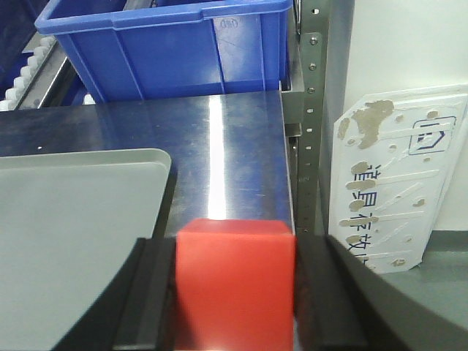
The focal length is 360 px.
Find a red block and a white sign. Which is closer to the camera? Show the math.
Red block: at (234, 263), depth ~ 9.7 cm
White sign: at (387, 183), depth ~ 89.3 cm
Depths: 9.7 < 89.3
Answer: red block
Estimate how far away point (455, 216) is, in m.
1.017
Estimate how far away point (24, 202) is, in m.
0.424
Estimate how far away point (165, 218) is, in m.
0.383
